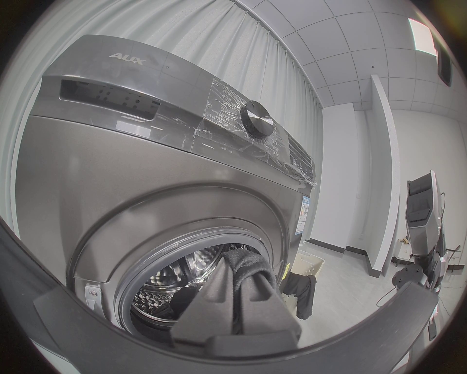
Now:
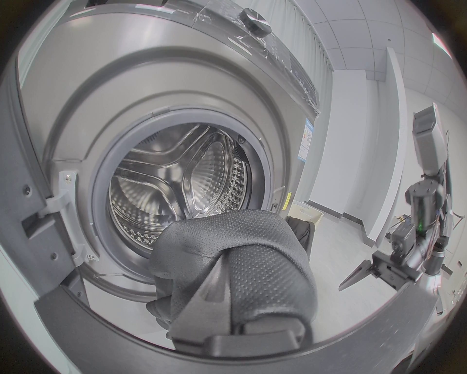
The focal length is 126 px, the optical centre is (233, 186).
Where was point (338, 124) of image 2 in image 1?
[331, 160]
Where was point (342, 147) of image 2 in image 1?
[338, 182]
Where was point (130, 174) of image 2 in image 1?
hidden
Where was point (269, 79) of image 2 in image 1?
[268, 182]
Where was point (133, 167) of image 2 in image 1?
hidden
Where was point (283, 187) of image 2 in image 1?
[282, 261]
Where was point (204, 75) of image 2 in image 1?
[207, 201]
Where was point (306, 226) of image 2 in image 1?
[307, 281]
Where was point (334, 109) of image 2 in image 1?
[326, 146]
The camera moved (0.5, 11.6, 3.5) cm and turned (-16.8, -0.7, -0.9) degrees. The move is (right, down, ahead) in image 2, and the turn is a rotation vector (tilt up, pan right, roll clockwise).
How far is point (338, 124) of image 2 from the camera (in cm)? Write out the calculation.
Same point in image 1: (331, 160)
Lens distortion: too large to triangulate
Depth ≈ 171.8 cm
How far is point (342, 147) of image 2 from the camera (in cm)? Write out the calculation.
Same point in image 1: (338, 182)
Lens distortion: too large to triangulate
Depth ≈ 172.2 cm
